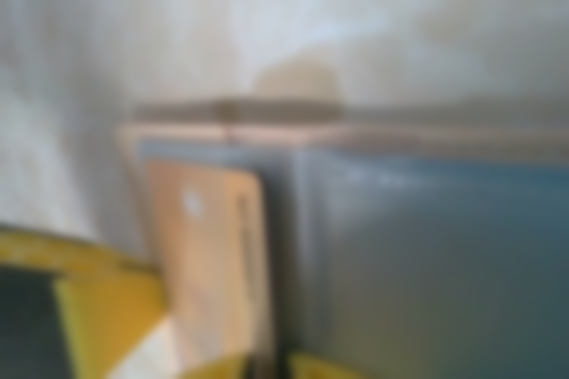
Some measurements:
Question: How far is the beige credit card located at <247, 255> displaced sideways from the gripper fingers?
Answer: left by 5 millimetres

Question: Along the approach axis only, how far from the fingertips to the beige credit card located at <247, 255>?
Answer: 7 millimetres

